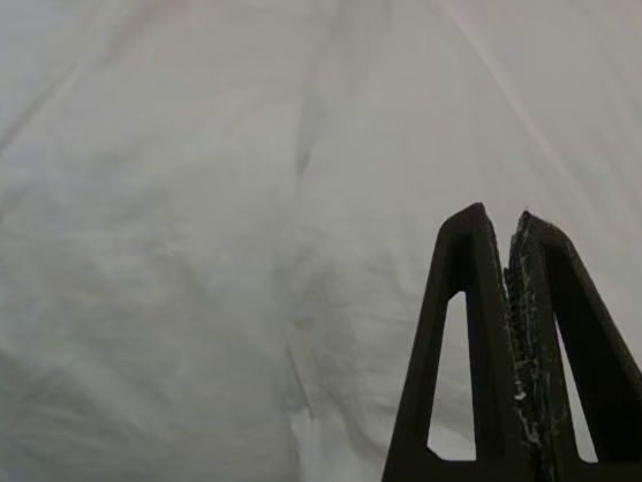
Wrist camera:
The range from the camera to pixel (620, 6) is 49.6 cm.
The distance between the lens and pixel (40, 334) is 50.8 cm.
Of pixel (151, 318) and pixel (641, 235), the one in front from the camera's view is pixel (641, 235).
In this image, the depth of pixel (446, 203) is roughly 41.9 cm.
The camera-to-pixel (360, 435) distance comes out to 42.9 cm.
